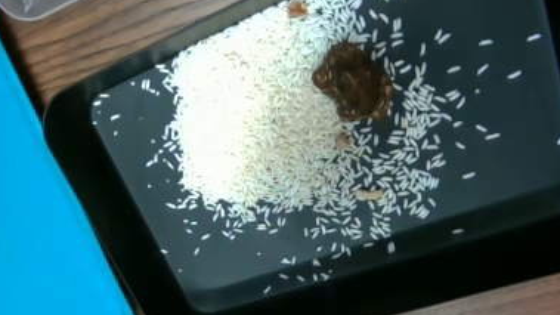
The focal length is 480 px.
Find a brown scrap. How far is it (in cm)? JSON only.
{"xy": [352, 79], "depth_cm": 23.9}
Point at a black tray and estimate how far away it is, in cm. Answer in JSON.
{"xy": [551, 227], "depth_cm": 26.9}
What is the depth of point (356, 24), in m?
0.247
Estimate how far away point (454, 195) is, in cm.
27.6
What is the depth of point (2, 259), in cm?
35.3
